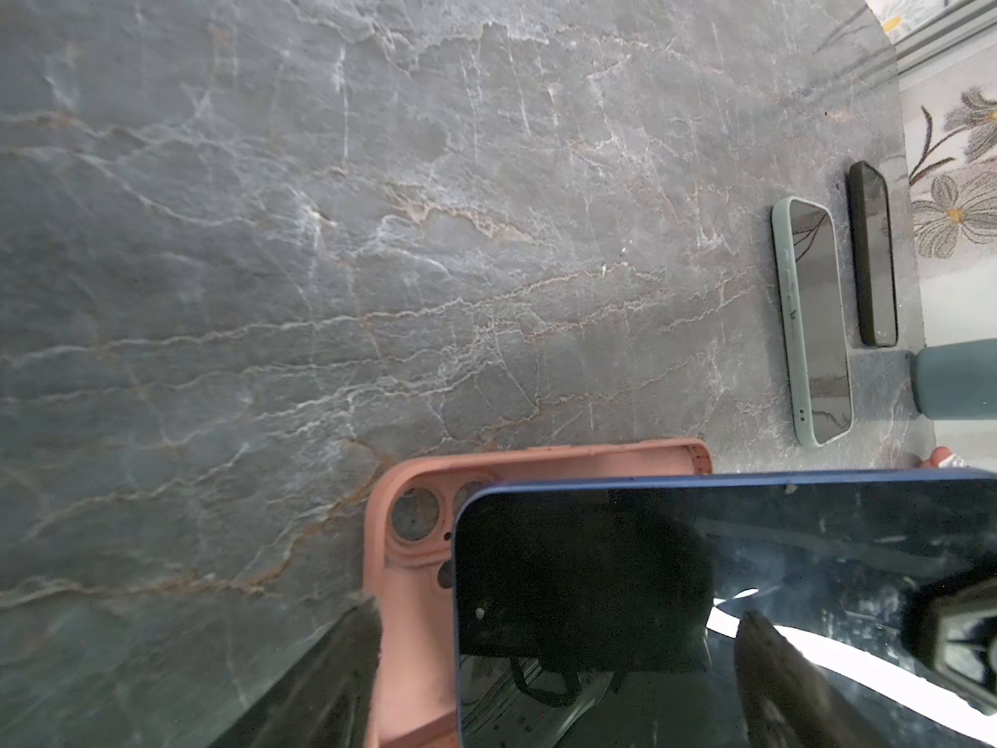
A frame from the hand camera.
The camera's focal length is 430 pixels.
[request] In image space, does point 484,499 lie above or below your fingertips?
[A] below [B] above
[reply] [B] above
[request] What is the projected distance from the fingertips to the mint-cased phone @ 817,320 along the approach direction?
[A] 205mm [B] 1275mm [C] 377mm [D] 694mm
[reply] [A] 205mm
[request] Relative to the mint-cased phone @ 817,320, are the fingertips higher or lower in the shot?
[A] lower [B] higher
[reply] [A] lower
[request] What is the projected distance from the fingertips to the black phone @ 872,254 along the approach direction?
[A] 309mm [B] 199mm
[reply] [A] 309mm
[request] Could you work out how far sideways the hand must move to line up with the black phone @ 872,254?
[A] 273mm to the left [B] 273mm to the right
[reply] [B] 273mm to the right
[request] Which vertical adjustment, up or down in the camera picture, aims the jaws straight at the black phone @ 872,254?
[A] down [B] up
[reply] [B] up
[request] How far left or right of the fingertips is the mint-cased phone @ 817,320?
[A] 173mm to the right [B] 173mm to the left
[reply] [A] 173mm to the right
